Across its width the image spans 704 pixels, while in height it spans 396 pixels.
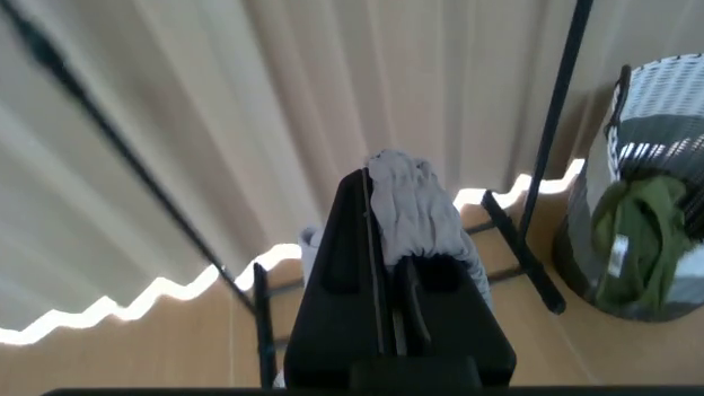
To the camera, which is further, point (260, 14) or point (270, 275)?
point (270, 275)

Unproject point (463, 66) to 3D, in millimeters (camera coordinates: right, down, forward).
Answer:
(234, -280, 776)

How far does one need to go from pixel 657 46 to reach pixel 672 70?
143mm

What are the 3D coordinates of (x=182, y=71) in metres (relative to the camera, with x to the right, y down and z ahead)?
(-0.316, -0.236, 0.676)

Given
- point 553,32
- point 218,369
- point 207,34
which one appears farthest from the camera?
point 218,369

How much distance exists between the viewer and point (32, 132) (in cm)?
64.2

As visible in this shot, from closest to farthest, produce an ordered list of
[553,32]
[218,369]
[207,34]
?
[207,34]
[553,32]
[218,369]

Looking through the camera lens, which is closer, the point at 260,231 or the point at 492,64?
the point at 492,64

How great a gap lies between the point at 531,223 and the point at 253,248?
2.675ft

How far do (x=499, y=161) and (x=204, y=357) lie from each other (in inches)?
37.82

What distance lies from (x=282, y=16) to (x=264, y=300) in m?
0.745

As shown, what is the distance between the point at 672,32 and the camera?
83.8cm

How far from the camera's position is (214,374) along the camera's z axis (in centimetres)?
95.0

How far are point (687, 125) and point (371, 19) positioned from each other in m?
0.776

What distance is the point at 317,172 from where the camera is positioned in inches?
34.61

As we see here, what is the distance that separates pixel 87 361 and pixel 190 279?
0.357 metres

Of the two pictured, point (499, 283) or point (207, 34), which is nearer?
point (207, 34)

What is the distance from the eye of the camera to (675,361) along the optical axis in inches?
31.31

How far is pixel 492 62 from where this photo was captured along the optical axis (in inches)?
30.87

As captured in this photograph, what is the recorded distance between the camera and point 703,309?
85.1cm

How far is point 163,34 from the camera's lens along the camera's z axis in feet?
2.038

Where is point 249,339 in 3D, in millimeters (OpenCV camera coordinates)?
(-276, 380, 989)

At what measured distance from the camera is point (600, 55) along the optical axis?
0.826m
